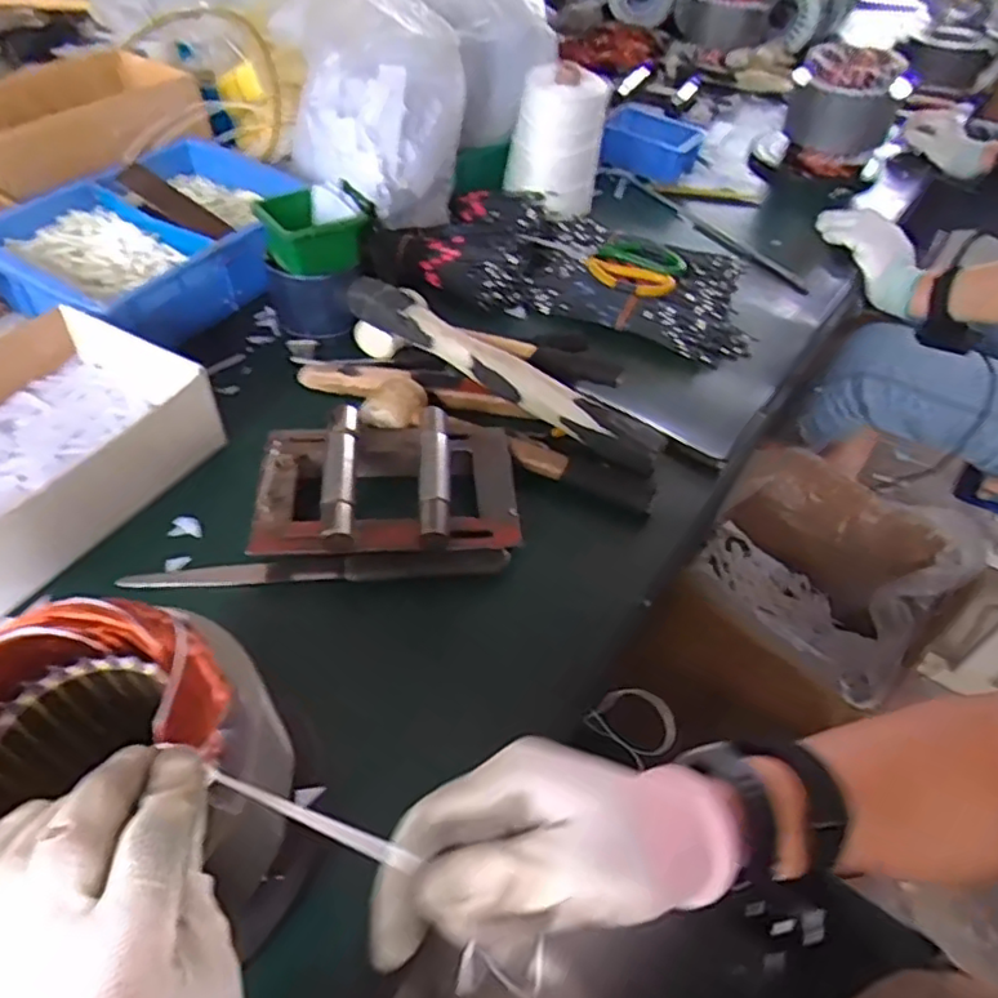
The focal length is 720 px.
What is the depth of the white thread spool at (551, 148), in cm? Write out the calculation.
Edge pixels: (573, 62), (546, 209)
Real size ≈ 18.4 cm
Size in the image = sqrt((573 - 546)^2 + (209 - 62)^2) = 149 px
Depth = focal length * real size / size in the image = 720 * 18.4 / 149 = 88.9 cm
